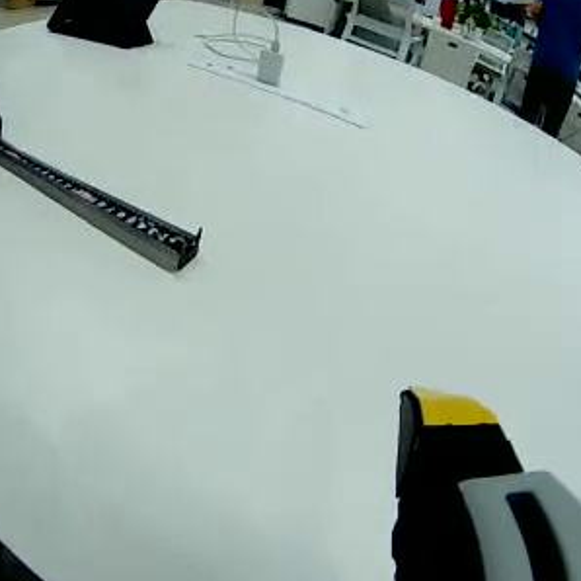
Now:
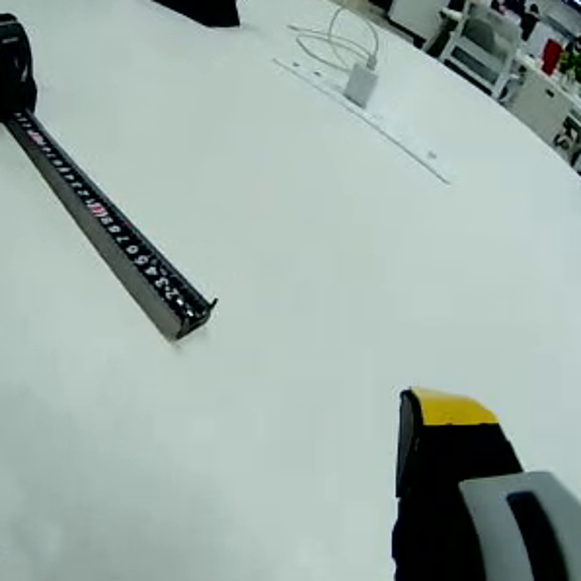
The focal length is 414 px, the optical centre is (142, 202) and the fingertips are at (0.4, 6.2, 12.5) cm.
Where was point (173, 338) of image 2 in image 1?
[174, 270]
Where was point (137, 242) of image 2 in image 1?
[123, 209]
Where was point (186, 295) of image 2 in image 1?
[175, 235]
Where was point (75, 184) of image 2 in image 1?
[56, 181]
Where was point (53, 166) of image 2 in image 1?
[34, 173]
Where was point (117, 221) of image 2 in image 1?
[101, 198]
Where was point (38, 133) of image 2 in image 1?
[12, 152]
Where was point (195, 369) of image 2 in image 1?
[198, 288]
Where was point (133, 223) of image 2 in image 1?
[115, 197]
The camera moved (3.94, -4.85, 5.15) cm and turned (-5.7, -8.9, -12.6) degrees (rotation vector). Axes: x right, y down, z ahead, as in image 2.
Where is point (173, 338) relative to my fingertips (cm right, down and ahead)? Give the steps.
Match in image 1: (174, 270)
Lens distortion: small
Corrected for the turn = (174, 270) rotated by (5.7, 8.9, 12.6) degrees = (227, 242)
Shift in y = 242 − 338 = -96 px
Pixels from centre = 242 − 202 = 40 px
Depth = (focal length × move down − pixels from centre × move ahead) ÷ shift = (414 × (-4.85) − 40 × 5.15) ÷ (-96) = (-2007.9 − 206) ÷ (-96) = -2213.9 ÷ (-96) = 23.1 cm
Right of the camera ≈ 1.8 cm
Down from the camera ≈ 7.9 cm
From the fingertips = (right, down, depth) − fingertips = (1.8, 7.9, 23.1) − (0.4, 6.2, 12.5) = (1.4, 1.7, 10.6) cm
Would closing now pinch that exact spot? no
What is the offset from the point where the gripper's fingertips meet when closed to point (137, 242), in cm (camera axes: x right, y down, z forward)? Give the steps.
Match in image 1: (123, 209)
Lens distortion: small
Corrected for the turn = (123, 209) rotated by (5.7, 8.9, 12.6) degrees = (191, 171)
Shift in y = 171 − 242 = -71 px
Pixels from centre = 171 − 202 = -31 px
Depth = (focal length × move down − pixels from centre × move ahead) ÷ shift = (414 × (-4.85) − (-31) × 5.15) ÷ (-71) = (-2007.9 − (-159.65)) ÷ (-71) = -1848.25 ÷ (-71) = 26.0 cm
Right of the camera = (x − centre x) × depth ÷ focal length = (137 − 142) × 26.0 ÷ 414 = -0.3 cm
Down from the camera = (y − centre y) × depth ÷ focal length = (242 − 202) × 26.0 ÷ 414 = 2.5 cm
From the fingertips = (right, down, depth) − fingertips = (-0.3, 2.5, 26.0) − (0.4, 6.2, 12.5) = (-0.7, -3.7, 13.5) cm
Would closing now pinch that exact spot? no
